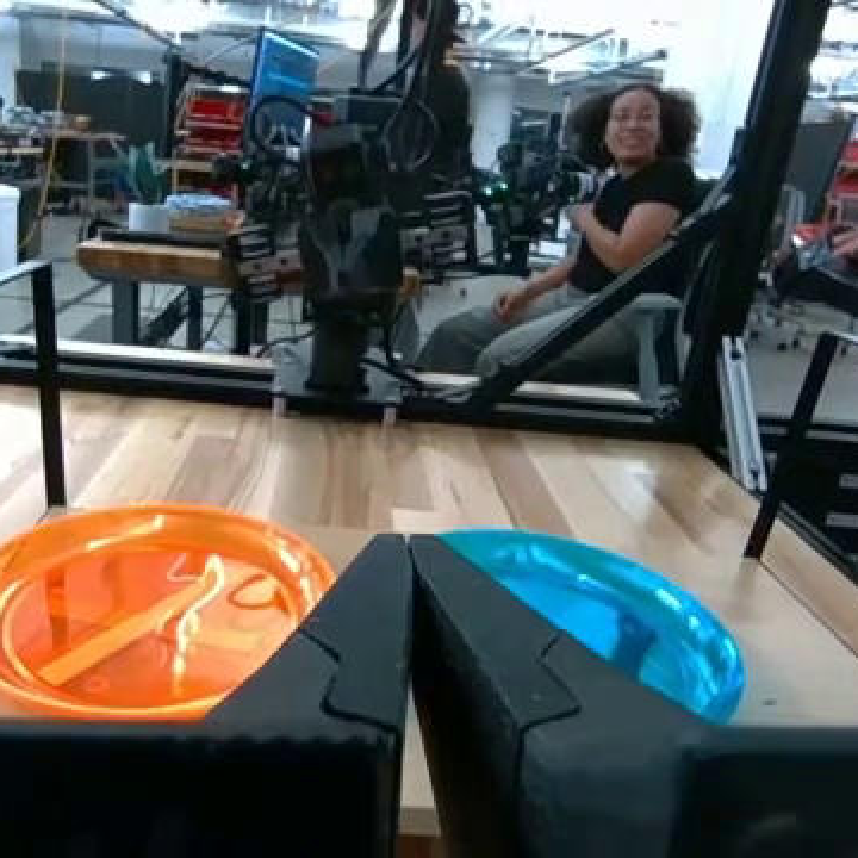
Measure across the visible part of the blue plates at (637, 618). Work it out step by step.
Physical span ~ 13.7 cm
Edges: (502, 529), (744, 690)
Span in the image = sqrt((744 - 502)**2 + (690 - 529)**2) = 291 px
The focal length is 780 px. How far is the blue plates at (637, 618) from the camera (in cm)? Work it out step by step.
Depth = focal length * physical span / span in the image = 780 * 13.7 / 291 = 36.7 cm
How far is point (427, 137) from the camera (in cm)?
62.4
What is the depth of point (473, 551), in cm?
40.2
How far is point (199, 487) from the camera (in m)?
0.580
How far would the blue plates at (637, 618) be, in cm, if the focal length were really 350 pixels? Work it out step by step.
Depth = focal length * physical span / span in the image = 350 * 13.7 / 291 = 16.5 cm
